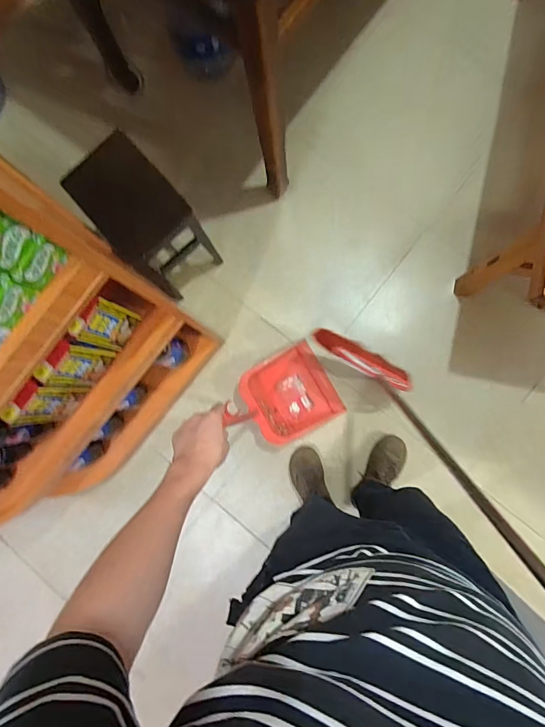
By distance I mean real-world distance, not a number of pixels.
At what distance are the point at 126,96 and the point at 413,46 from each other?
111.4cm

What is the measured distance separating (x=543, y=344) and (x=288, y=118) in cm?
121.5

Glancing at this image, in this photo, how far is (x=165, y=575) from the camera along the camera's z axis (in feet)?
1.477

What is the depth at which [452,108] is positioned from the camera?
5.005 feet

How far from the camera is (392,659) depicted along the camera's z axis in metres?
0.261

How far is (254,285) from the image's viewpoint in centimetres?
143.9

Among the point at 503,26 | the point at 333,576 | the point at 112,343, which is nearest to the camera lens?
the point at 333,576

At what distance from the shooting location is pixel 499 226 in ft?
4.284

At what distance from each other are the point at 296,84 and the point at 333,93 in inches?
6.29

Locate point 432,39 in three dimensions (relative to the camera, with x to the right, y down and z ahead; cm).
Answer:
(59.7, -120.5, 147.3)

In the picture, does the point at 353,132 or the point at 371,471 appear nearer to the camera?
the point at 371,471

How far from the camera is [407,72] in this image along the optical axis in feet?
4.949

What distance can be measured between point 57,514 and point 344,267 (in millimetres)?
1424

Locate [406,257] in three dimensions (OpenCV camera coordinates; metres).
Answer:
(0.480, -0.378, 1.413)

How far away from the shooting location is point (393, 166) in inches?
59.63

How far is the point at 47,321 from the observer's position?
0.546 m

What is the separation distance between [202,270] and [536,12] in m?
1.492

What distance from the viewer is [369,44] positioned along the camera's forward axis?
148.8 cm

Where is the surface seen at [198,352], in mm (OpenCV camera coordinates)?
(-250, -35, 1331)

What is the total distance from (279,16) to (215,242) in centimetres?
71.3

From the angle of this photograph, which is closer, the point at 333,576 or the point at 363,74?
the point at 333,576

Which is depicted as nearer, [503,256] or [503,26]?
[503,256]

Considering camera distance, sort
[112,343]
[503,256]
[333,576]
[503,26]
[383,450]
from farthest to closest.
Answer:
1. [503,26]
2. [383,450]
3. [503,256]
4. [112,343]
5. [333,576]
